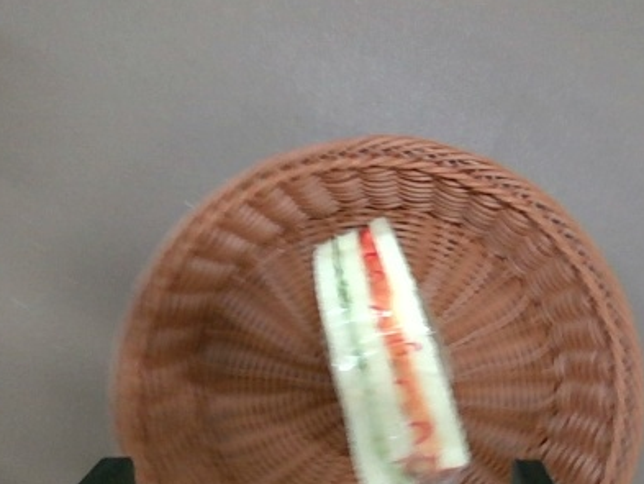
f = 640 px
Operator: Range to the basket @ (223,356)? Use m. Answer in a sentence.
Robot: Relative to the camera, the basket @ (223,356) sits at a depth of 0.395m.
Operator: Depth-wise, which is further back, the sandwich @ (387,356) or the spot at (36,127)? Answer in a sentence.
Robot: In terms of distance to the camera, between the sandwich @ (387,356) and the spot at (36,127) the larger belongs to the spot at (36,127).
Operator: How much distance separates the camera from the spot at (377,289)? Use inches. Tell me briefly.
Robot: The depth of the spot at (377,289) is 12.9in.
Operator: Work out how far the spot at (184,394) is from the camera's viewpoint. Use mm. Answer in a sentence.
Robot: The camera sees the spot at (184,394) at a depth of 392mm.
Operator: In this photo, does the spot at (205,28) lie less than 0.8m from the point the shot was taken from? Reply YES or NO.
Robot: YES.
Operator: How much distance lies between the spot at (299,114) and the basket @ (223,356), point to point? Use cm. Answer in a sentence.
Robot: The vector from the spot at (299,114) to the basket @ (223,356) has a length of 15.7cm.
